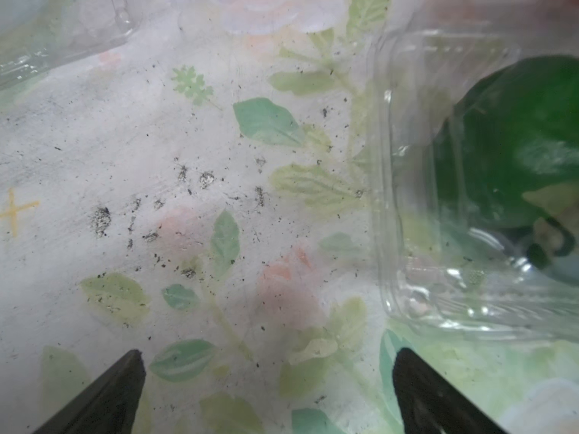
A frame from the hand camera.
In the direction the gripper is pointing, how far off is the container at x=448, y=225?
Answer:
The container at x=448, y=225 is 7.4 cm ahead.
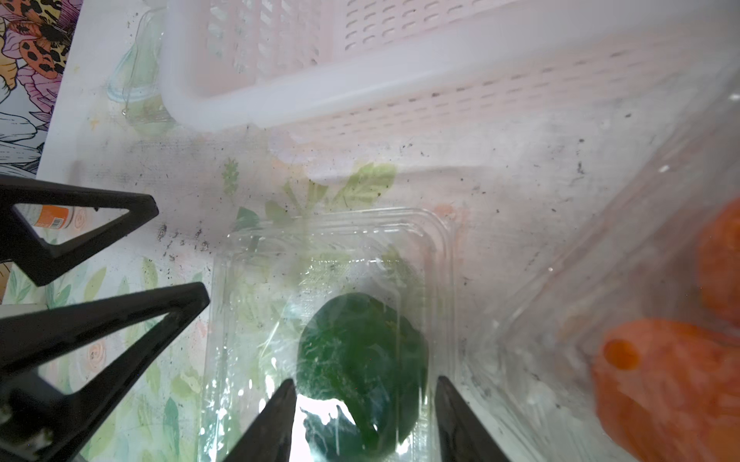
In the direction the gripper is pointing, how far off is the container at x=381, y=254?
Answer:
The container at x=381, y=254 is 9.6 cm ahead.
